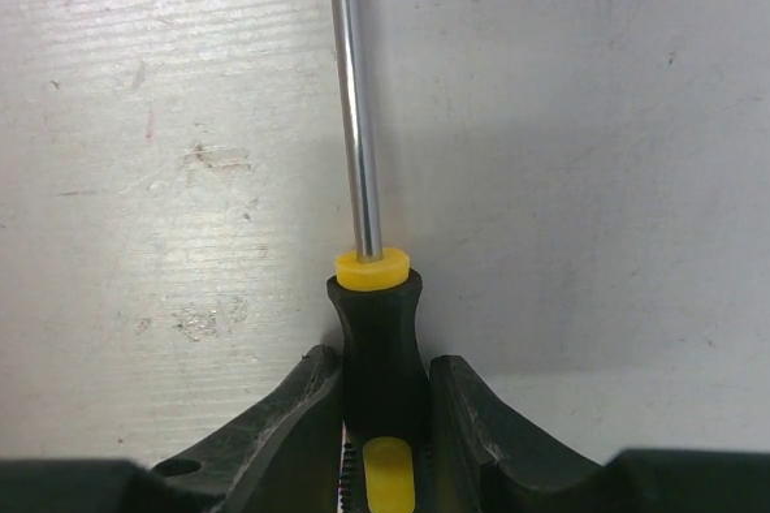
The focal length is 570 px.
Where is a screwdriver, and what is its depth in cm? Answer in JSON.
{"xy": [373, 287], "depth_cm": 12.5}
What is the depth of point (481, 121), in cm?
12.4
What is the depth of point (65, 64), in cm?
11.6
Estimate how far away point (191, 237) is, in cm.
13.5
